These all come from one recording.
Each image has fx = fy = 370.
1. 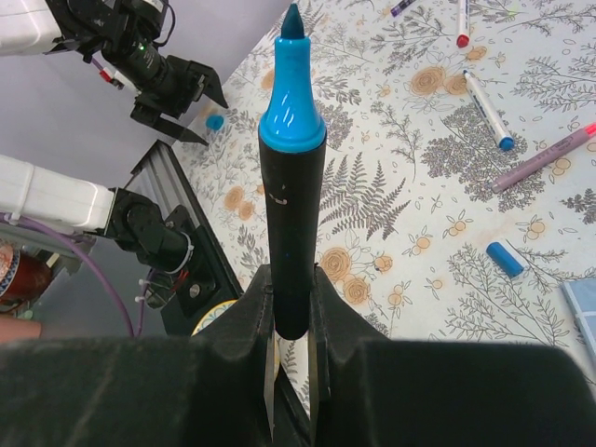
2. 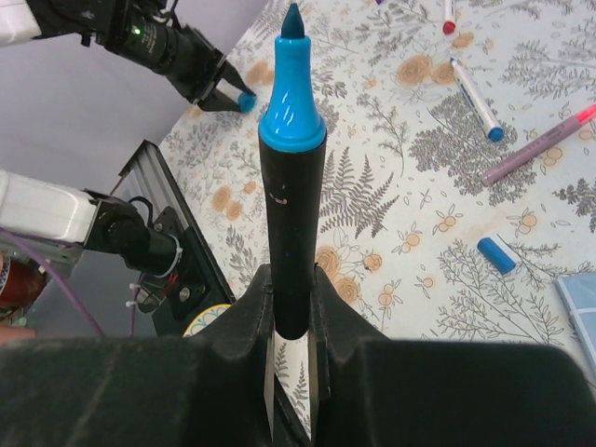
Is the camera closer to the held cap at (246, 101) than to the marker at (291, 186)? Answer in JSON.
{"estimate": false}
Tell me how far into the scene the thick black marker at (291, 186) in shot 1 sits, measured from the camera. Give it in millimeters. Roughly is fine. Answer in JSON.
{"estimate_mm": 89}
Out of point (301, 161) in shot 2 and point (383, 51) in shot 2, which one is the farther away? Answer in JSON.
{"estimate": "point (383, 51) in shot 2"}
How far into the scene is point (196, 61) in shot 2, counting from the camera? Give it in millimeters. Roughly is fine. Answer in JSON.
{"estimate_mm": 481}
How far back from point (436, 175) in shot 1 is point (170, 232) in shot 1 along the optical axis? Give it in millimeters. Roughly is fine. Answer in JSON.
{"estimate_mm": 143}
